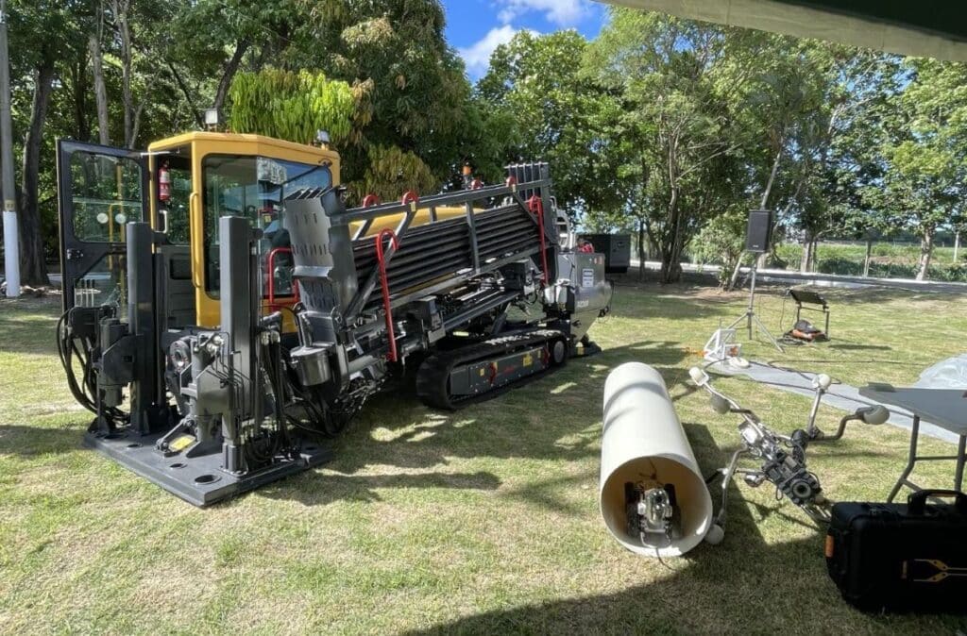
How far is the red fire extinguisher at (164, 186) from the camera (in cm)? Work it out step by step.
Edge pixels: (164, 164), (165, 203)
Physical size ≈ 30.7 cm
Size in the image = √((165 − 164)² + (203 − 164)²) = 39 px
Focal length ≈ 590 px
Distance from the camera = focal length × physical size / size in the image = 590 × 30.7 / 39 = 464.4 cm
